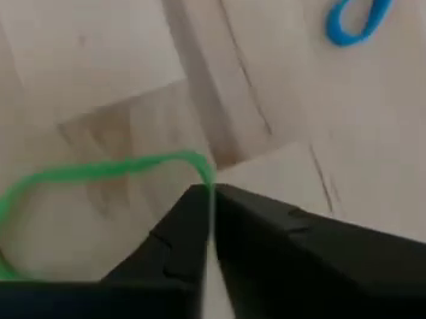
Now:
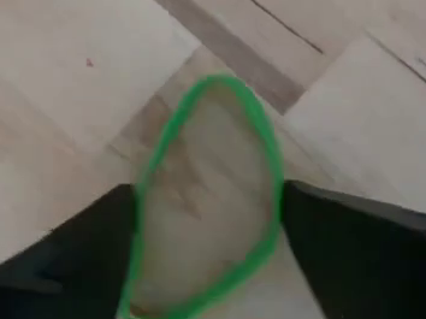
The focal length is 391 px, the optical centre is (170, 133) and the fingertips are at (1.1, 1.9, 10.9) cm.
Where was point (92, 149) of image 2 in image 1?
[44, 123]
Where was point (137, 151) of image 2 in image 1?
[86, 144]
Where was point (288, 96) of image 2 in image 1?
[229, 158]
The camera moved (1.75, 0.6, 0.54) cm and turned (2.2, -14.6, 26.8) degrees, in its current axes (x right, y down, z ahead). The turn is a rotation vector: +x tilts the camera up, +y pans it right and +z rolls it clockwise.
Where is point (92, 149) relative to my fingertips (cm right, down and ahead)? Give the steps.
In image 1: (44, 123)
Lens distortion: small
With the camera's turn undone = (44, 123) rotated by (-2.2, 14.6, -26.8) degrees = (156, 171)
Parallax in x = 156 − 92 = 64 px
Pixels from centre = 156 − 170 = -14 px
Depth = (focal length × move right − pixels from centre × move ahead) ÷ parallax = (391 × 1.75 − (-14) × 0.54) ÷ 64 = (684.25 − (-7.56)) ÷ 64 = 691.81 ÷ 64 = 10.8 cm
Right of the camera = (x − centre x) × depth ÷ focal length = (92 − 170) × 10.8 ÷ 391 = -2.2 cm
Down from the camera = (y − centre y) × depth ÷ focal length = (149 − 133) × 10.8 ÷ 391 = 0.4 cm
Offset = (right, down, depth) − fingertips = (-2.2, 0.4, 10.8) − (1.1, 1.9, 10.9) = (-3.3, -1.5, -0.1) cm
Would closing now pinch that exact spot? maybe
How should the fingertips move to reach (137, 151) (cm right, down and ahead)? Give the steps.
In image 1: (86, 144)
Lens distortion: small
With the camera's turn undone = (86, 144) rotated by (-2.2, 14.6, -26.8) degrees = (200, 172)
Parallax in x = 200 − 137 = 63 px
Pixels from centre = 200 − 170 = 30 px
Depth = (focal length × move right − pixels from centre × move ahead) ÷ parallax = (391 × 1.75 − 30 × 0.54) ÷ 63 = (684.25 − 16.2) ÷ 63 = 668.05 ÷ 63 = 10.6 cm
Right of the camera = (x − centre x) × depth ÷ focal length = (137 − 170) × 10.6 ÷ 391 = -0.9 cm
Down from the camera = (y − centre y) × depth ÷ focal length = (151 − 133) × 10.6 ÷ 391 = 0.5 cm
Offset = (right, down, depth) − fingertips = (-0.9, 0.5, 10.6) − (1.1, 1.9, 10.9) = (-2.0, -1.4, -0.3) cm
Would closing now pinch that exact spot? maybe
